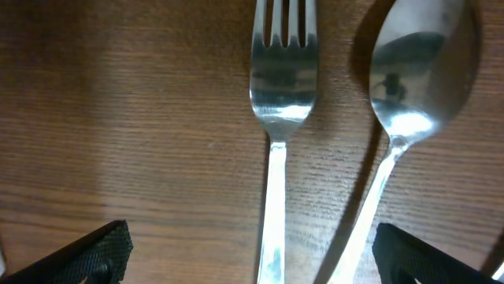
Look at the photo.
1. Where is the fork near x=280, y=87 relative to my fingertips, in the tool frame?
Right: 1.2 cm, up: 4.8 cm, forward: 2.9 cm.
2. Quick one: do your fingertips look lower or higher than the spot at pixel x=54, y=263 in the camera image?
Higher.
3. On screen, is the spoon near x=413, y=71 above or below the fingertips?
Above.
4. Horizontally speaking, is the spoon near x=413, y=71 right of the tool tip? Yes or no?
Yes.
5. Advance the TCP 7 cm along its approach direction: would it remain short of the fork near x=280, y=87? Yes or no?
No.
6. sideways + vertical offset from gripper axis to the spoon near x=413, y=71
Right: 6.4 cm, up: 5.5 cm.
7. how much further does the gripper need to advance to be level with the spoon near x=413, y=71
Approximately 3.0 cm.
